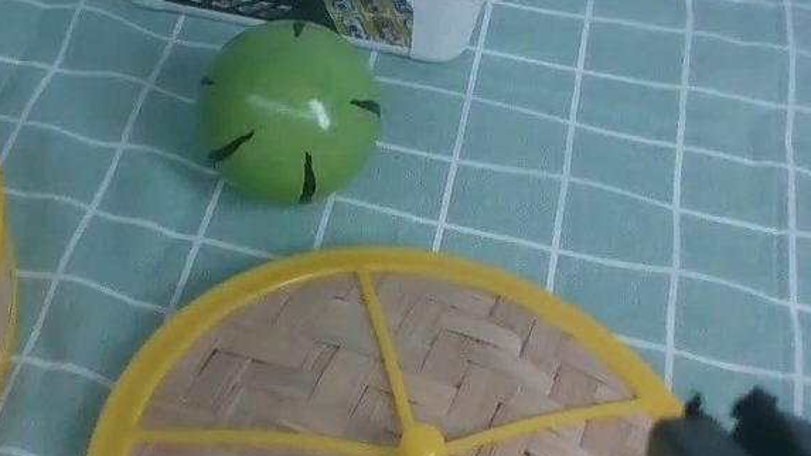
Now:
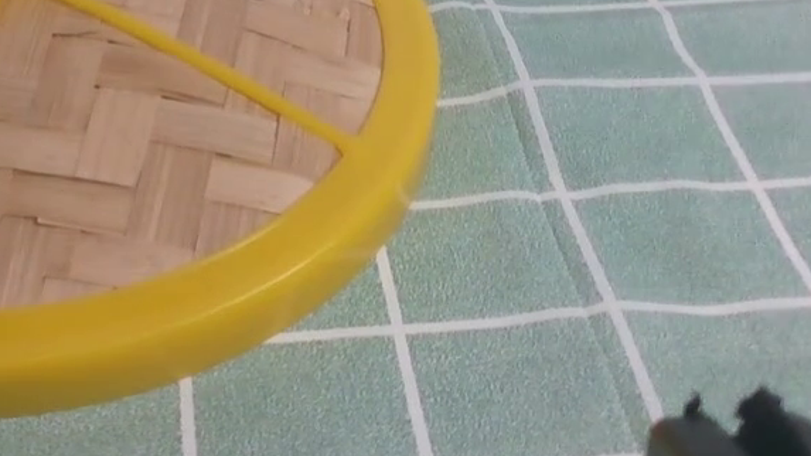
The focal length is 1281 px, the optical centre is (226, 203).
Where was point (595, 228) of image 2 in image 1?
out of view
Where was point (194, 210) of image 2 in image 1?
out of view
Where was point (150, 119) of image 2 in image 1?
out of view
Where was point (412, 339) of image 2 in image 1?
out of view
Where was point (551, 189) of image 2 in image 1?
out of view
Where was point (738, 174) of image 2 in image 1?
out of view
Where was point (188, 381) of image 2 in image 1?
out of view
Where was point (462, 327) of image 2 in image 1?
out of view
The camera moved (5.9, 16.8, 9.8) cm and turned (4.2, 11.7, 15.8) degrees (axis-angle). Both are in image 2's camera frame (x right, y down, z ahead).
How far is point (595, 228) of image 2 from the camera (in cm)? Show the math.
Same point in image 1: out of view, so can't triangulate
Estimated depth ~ 31.1 cm
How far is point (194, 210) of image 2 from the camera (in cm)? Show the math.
Same point in image 1: out of view, so can't triangulate
Estimated depth ~ 28.6 cm
